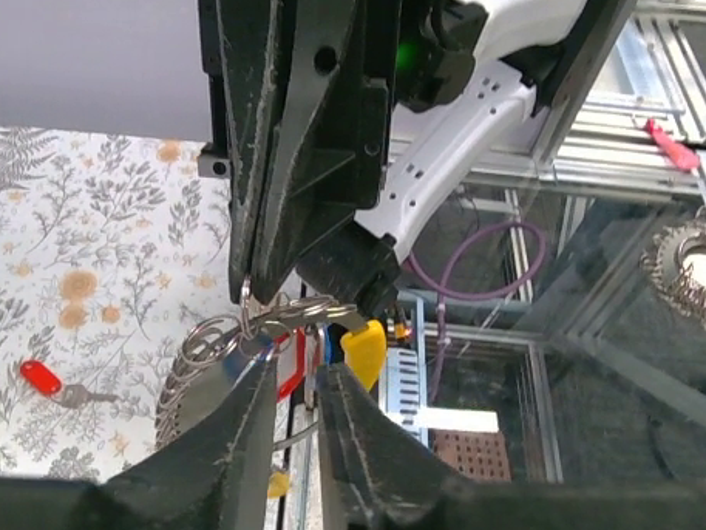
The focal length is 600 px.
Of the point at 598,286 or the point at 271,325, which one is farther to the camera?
the point at 598,286

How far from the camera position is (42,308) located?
1.997 feet

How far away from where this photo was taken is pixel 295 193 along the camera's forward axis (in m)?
0.200

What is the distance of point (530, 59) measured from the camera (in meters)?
0.539

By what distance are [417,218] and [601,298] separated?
311 millimetres

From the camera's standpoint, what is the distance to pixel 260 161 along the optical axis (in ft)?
0.625

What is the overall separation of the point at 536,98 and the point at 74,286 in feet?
1.643

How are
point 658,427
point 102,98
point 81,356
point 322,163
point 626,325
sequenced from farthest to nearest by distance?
point 102,98
point 626,325
point 658,427
point 81,356
point 322,163

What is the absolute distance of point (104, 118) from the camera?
32.45 inches

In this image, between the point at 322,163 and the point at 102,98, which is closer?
the point at 322,163

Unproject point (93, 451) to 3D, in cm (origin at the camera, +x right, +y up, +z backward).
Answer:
(-23.8, -17.1, -52.3)

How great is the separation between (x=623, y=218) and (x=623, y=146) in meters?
0.134

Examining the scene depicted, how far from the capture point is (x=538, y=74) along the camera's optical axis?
53.8cm

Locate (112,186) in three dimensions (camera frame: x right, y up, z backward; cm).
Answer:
(-29.8, 9.7, -72.6)

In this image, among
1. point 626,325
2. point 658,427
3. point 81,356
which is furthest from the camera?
point 626,325

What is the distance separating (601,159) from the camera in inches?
33.93

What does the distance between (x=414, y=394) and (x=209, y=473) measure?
0.538 m

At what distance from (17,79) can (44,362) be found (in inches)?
16.70

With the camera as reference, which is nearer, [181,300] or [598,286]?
[181,300]

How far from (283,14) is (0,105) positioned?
2.557ft

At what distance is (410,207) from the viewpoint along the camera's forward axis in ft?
1.723

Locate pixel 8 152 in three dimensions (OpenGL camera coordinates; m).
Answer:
(-0.441, 0.145, -0.742)

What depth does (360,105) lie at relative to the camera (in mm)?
227
